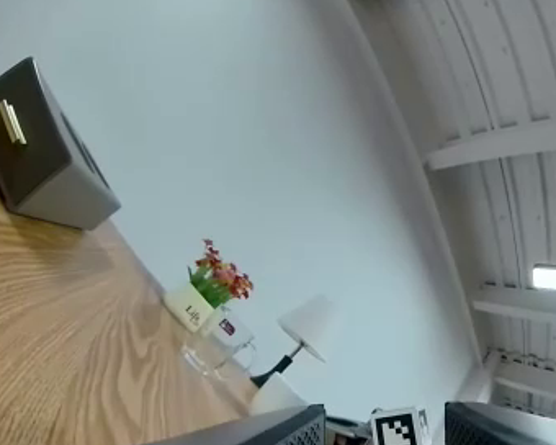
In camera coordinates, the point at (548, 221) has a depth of 1.2m.
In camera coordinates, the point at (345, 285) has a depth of 1.5m.
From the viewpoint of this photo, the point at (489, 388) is 1.8m away.
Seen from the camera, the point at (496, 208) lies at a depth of 1.6m.
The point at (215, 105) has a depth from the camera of 1.3m.
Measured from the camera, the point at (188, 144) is 1.3m away.
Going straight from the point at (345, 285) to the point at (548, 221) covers 1.8m.
